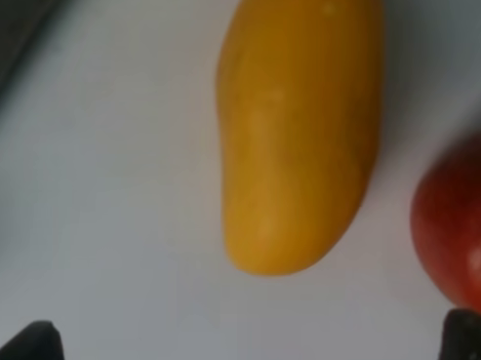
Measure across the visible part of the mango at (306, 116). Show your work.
Physical size ≈ 6.3 cm
Edge pixels: (218, 116), (380, 116)
Size in pixels = 380 - 218 = 162 px
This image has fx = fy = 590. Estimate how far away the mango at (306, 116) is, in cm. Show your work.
Depth = focal length · physical size / size in pixels = 590 · 6.3 / 162 = 22.9 cm
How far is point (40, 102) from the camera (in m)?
0.244
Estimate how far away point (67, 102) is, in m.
0.246
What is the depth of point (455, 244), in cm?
23.8
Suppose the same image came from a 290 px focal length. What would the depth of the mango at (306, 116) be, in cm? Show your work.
Depth = focal length · physical size / size in pixels = 290 · 6.3 / 162 = 11.3 cm
